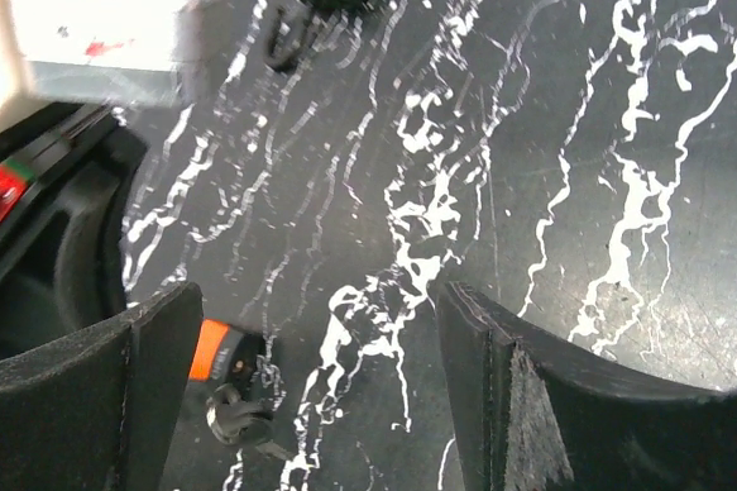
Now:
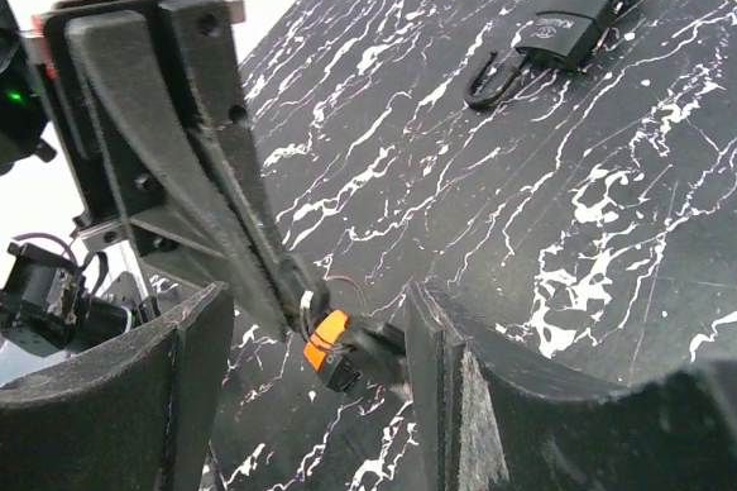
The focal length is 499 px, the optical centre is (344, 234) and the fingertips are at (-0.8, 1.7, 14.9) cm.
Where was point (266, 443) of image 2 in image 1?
[179, 487]
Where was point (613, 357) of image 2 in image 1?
[479, 268]
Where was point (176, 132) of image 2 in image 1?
out of view
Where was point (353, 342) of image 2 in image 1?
[232, 347]
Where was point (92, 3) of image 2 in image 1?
out of view
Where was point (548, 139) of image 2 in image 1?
[358, 82]
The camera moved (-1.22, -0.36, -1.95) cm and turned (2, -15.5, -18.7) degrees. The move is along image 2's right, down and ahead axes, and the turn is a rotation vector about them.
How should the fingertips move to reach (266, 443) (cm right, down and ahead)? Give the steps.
Same point in image 1: (179, 487)
Lens distortion: small, but the point shifts too little to triangulate reliably
Estimated depth ≈ 36.6 cm
Right of the camera = (x - centre x) × depth / focal length = (266 - 344) × 36.6 / 499 = -5.7 cm
Down from the camera = (y - centre y) × depth / focal length = (443 - 234) × 36.6 / 499 = 15.3 cm
Offset = (right, down, depth) - fingertips = (-5.7, 15.3, 36.6) - (-0.8, 1.7, 14.9) = (-4.9, 13.6, 21.7) cm
If I closed now, would that point be between the fingertips? no
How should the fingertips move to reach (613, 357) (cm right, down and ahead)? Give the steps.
Same point in image 1: (479, 268)
Lens distortion: small
Corrected for the turn = (479, 268) rotated by (-2, 15.5, 18.7) degrees = (614, 361)
Parallax in y = 361 - 357 = 4 px, too small to triangulate
Estimated depth ≈ 26.1 cm
Right of the camera = (x - centre x) × depth / focal length = (613 - 344) × 26.1 / 499 = 14.1 cm
Down from the camera = (y - centre y) × depth / focal length = (357 - 234) × 26.1 / 499 = 6.4 cm
Offset = (right, down, depth) - fingertips = (14.1, 6.4, 26.1) - (-0.8, 1.7, 14.9) = (14.9, 4.7, 11.2) cm
If I closed now, would that point be between the fingertips? no
